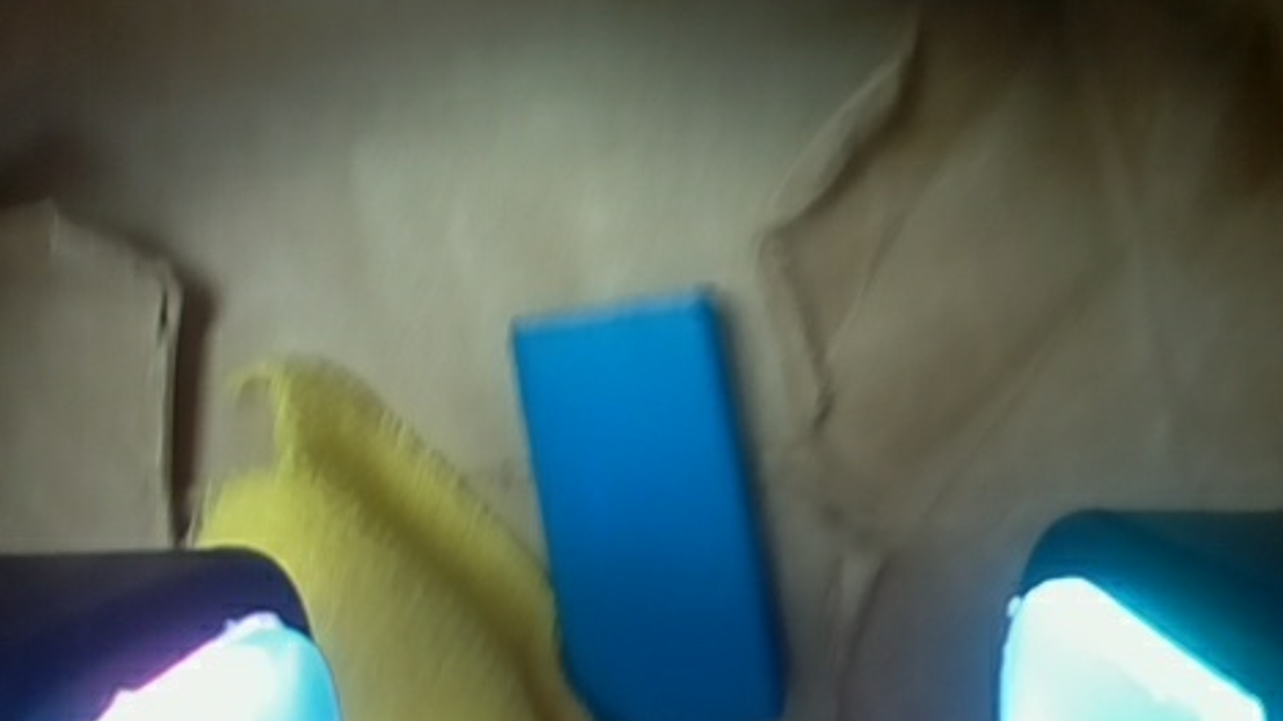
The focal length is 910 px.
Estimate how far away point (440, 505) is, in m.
0.141
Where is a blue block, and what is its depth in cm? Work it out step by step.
Pixel: (626, 385)
Edges: (547, 537), (752, 503)
Apparent size = sqrt((752 - 547)^2 + (537 - 503)^2) = 208 px
Physical size: about 2.9 cm
Distance from the camera = focal length * physical size / apparent size = 910 * 2.9 / 208 = 12.7 cm
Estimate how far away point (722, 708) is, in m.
0.122
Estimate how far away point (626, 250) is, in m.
0.142
